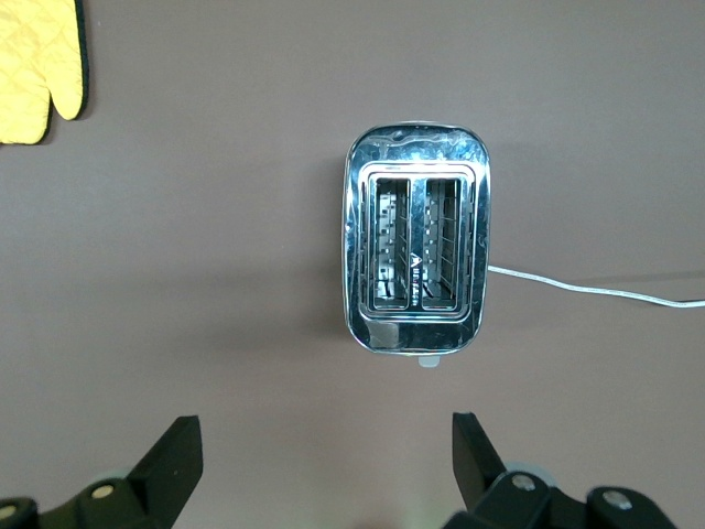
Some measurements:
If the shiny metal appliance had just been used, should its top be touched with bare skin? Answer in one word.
No
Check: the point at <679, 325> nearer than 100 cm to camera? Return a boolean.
True
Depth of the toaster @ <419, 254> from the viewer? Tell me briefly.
Relative to the camera, the toaster @ <419, 254> sits at a depth of 45.9 cm.
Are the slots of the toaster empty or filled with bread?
Empty
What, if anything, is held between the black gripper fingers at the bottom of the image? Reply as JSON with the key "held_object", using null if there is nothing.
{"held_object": null}
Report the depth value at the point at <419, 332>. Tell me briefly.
The depth of the point at <419, 332> is 46.5 cm.
